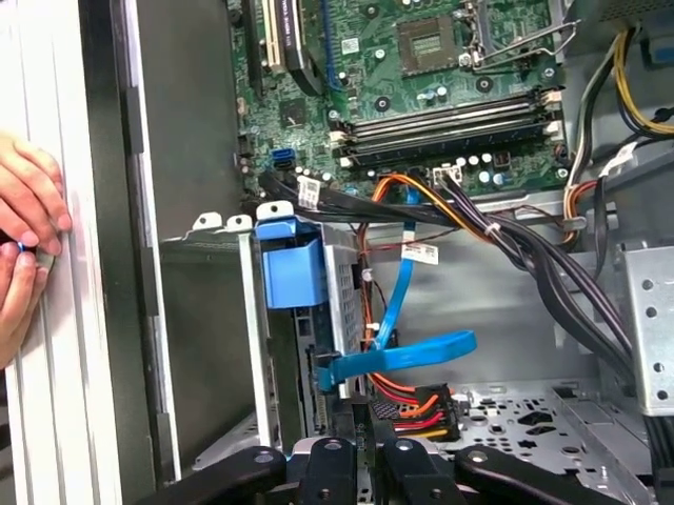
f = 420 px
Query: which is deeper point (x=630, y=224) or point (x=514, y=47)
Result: Point (x=514, y=47).
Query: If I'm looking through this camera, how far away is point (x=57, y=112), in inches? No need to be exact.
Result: 16 inches.
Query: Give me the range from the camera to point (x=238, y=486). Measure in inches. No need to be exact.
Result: 4 inches.
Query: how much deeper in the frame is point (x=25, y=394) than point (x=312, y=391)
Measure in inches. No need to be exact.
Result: 9 inches.
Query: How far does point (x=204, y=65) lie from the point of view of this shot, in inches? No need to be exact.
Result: 12 inches.
